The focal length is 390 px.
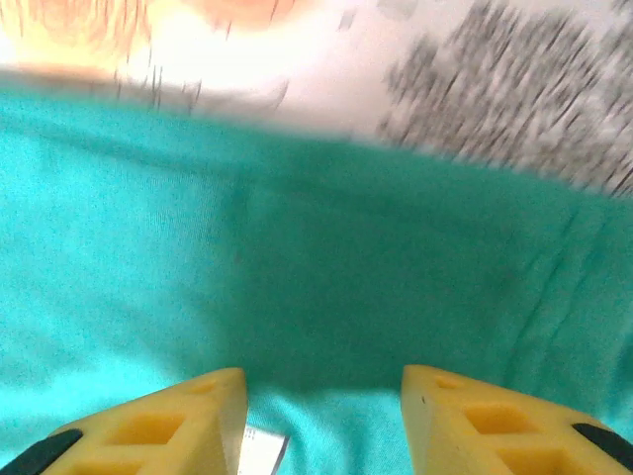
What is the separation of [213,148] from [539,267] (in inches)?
3.23

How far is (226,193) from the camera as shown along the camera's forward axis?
3.66 inches

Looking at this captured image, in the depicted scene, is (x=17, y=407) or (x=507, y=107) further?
(x=17, y=407)

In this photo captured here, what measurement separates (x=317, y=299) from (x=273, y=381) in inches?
1.00

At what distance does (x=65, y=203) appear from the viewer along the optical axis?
0.096 meters

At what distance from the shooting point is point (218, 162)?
9.2 cm

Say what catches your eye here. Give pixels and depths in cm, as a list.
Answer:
- cloth [326,287]: 9.5 cm
- small white label [262,450]: 10.4 cm

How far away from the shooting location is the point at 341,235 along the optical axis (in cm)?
9.2

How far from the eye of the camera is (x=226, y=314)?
98mm

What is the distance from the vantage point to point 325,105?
0.288 ft

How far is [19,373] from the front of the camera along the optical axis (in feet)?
0.347

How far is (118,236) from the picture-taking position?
9.7cm

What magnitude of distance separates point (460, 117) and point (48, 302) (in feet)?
0.373

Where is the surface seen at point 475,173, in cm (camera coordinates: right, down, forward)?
(3.6, -1.5, 8.8)

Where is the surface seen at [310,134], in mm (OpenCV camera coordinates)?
(-2, -24, 89)

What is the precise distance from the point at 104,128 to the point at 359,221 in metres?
0.065
